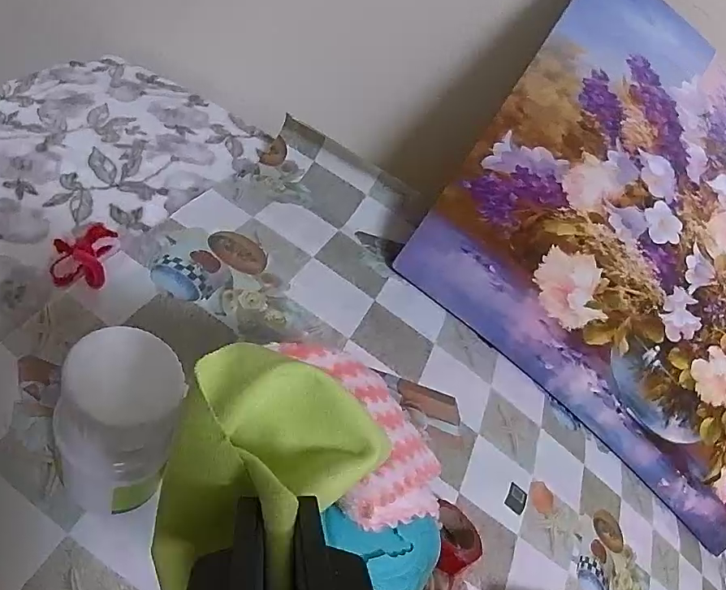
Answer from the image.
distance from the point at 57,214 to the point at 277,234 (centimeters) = 19.2
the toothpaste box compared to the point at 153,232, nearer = no toothpaste box visible
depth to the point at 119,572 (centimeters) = 20.1
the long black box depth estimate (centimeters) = not in frame
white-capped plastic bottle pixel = 120,415
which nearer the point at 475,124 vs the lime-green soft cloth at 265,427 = lime-green soft cloth at 265,427
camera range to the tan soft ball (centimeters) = not in the image
